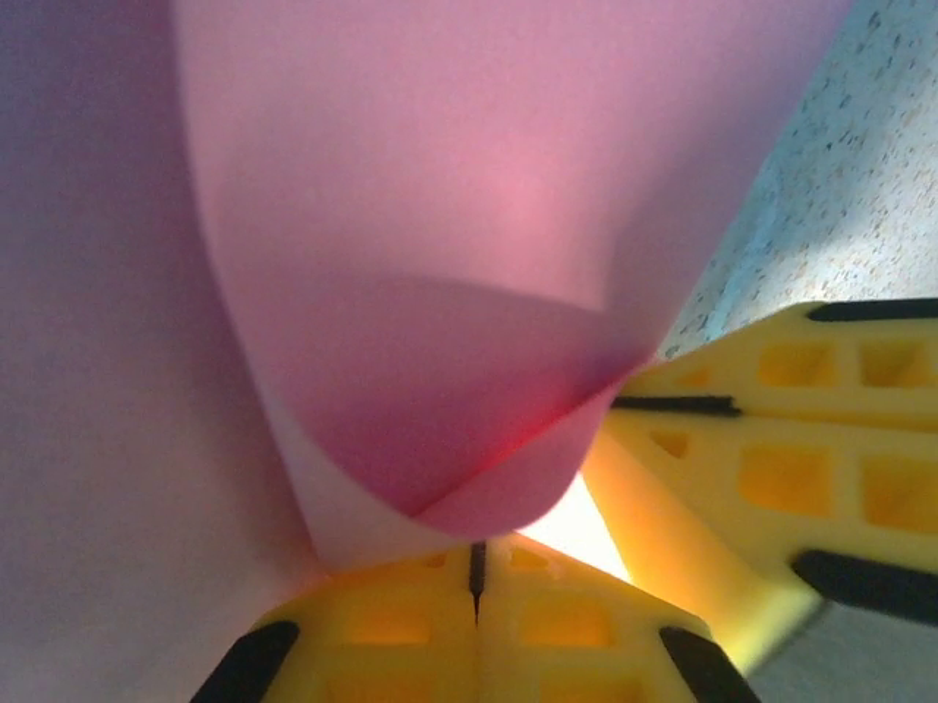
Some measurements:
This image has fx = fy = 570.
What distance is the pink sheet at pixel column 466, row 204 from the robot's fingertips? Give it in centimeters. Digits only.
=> 6.1
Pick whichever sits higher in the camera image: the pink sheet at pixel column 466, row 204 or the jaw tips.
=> the pink sheet at pixel column 466, row 204
